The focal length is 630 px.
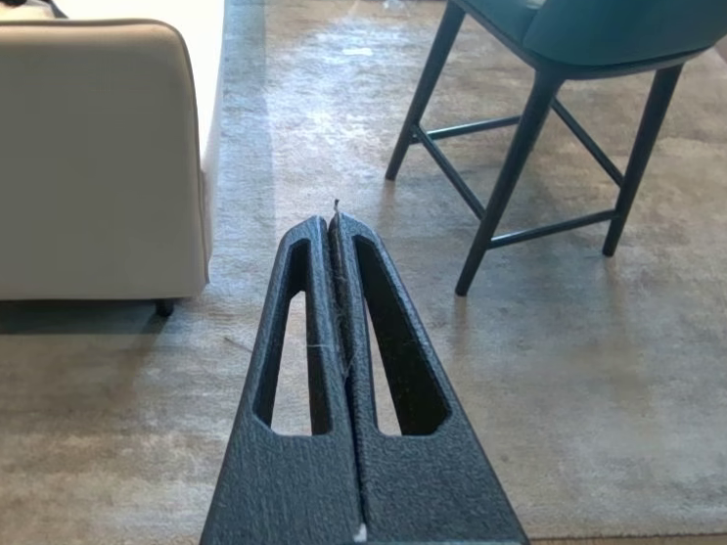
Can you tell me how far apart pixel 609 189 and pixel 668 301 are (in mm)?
331

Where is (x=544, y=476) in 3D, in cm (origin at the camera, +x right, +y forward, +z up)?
(30.7, 114.8, -35.3)

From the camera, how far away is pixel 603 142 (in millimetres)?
1746

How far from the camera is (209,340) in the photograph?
1211mm

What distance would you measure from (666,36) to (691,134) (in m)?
0.929

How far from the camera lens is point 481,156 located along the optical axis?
5.408 feet

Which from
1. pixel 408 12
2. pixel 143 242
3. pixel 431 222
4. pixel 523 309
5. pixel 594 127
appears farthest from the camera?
pixel 408 12

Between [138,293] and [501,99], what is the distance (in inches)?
46.96

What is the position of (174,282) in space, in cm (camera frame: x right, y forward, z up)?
(-32.8, 105.9, -1.8)

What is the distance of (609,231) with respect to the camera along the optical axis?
1449mm

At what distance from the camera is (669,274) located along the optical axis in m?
1.487

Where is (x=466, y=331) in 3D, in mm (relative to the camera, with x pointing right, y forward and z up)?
(200, 1313, -119)

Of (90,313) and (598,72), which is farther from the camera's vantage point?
(90,313)

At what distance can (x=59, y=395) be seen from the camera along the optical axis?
1091 mm

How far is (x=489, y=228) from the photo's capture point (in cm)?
126.4

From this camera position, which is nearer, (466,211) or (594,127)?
(466,211)

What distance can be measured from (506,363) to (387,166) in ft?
1.890

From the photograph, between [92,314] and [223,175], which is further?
[223,175]

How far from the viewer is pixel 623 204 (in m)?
1.385

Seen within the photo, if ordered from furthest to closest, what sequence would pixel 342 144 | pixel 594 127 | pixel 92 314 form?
pixel 594 127
pixel 342 144
pixel 92 314

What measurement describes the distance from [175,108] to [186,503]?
0.639 meters

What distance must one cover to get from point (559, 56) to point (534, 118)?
5.38 inches

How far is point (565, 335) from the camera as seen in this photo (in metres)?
1.342
